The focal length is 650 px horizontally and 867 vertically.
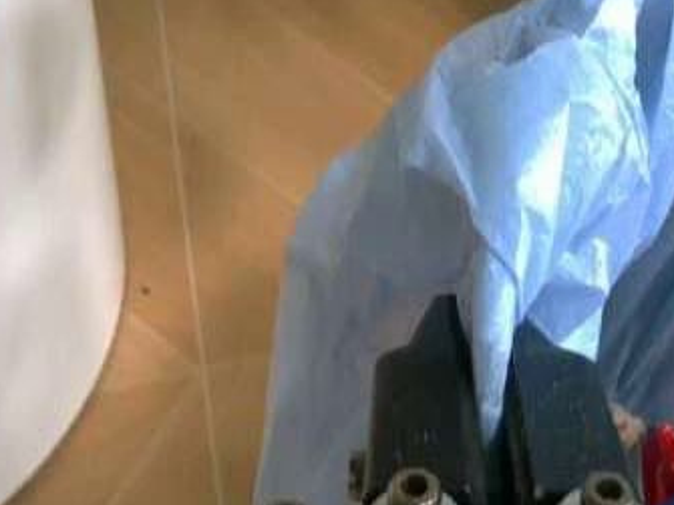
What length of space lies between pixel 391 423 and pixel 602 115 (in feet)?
0.19

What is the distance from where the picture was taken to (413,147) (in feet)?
0.39

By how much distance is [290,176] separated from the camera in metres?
0.57

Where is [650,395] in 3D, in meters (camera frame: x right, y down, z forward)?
(0.127, 0.043, 0.246)

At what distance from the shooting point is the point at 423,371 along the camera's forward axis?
4.20 inches

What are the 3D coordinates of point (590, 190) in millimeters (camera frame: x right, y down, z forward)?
(47, -9, 117)

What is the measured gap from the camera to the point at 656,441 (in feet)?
0.80

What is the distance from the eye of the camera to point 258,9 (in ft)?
2.18

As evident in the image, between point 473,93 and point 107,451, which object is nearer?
point 473,93

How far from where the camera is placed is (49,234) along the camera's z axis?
1.174ft

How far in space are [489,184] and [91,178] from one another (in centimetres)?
33.6

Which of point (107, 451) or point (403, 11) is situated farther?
point (403, 11)

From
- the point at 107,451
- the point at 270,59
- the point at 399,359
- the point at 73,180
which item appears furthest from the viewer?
the point at 270,59

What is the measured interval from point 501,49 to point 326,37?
546 mm

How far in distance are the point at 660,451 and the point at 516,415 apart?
0.18 metres

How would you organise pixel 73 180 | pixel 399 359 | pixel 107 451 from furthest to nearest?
1. pixel 107 451
2. pixel 73 180
3. pixel 399 359

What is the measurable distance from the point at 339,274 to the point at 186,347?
0.35 m

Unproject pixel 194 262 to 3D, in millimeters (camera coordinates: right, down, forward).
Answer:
(-107, 7, 519)

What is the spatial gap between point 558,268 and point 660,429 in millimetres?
161

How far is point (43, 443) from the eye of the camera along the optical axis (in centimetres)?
41.4

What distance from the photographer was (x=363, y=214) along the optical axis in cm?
14.1

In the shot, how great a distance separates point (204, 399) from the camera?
466 millimetres

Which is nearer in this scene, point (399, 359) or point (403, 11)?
point (399, 359)
